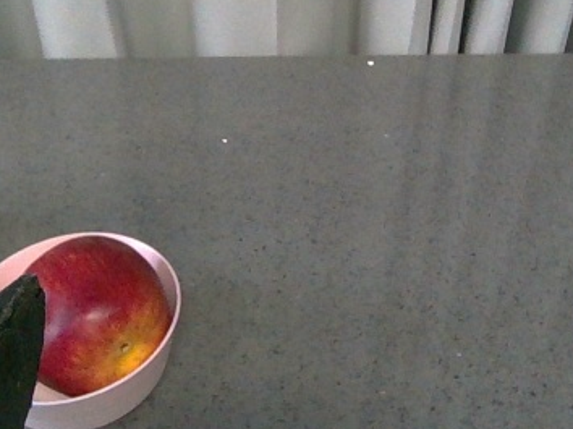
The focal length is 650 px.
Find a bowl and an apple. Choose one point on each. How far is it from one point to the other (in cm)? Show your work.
Bowl: pixel (60, 415), depth ~ 31.8 cm
Apple: pixel (107, 311), depth ~ 31.7 cm
Offset in the image plane ~ 5.7 cm
Depth offset = 31.8 - 31.7 = 0.1 cm
Total distance = sqrt(offset in the image plane**2 + depth offset**2) = sqrt(5.7**2 + 0.1**2) = 5.7 cm
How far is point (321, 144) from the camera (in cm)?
56.4
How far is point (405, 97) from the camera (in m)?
0.642
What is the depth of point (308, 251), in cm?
44.6
